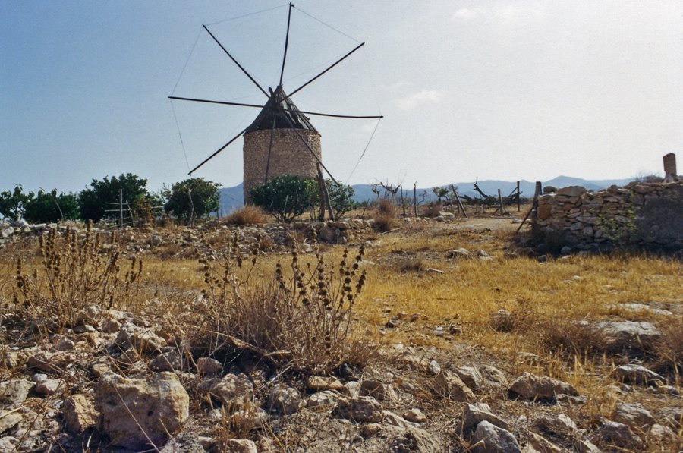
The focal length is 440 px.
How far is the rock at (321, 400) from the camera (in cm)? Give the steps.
Endpoints: (306, 399), (340, 397)
Actual size ≈ 17.3 cm
Size in pixels = √((340 - 306)² + (399 - 397)²) = 34 px
Distance from the camera = focal length · actual size / size in pixels = 440 · 17.3 / 34 = 223.9 cm
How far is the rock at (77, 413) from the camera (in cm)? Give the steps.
Endpoints: (79, 394), (79, 433)
Actual size ≈ 17.1 cm
Size in pixels = 433 - 394 = 39 px
Distance from the camera = focal length · actual size / size in pixels = 440 · 17.1 / 39 = 192.9 cm
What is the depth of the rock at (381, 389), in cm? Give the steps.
Endpoints: (360, 385), (398, 397)
Actual size ≈ 22.5 cm
Size in pixels = √((398 - 360)² + (397 - 385)²) = 40 px
Distance from the camera = focal length · actual size / size in pixels = 440 · 22.5 / 40 = 247.5 cm
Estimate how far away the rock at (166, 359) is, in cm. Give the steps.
Endpoints: (150, 363), (183, 362)
Actual size ≈ 18.2 cm
Size in pixels = √((183 - 150)² + (363 - 362)²) = 33 px
Distance from the camera = focal length · actual size / size in pixels = 440 · 18.2 / 33 = 242.7 cm
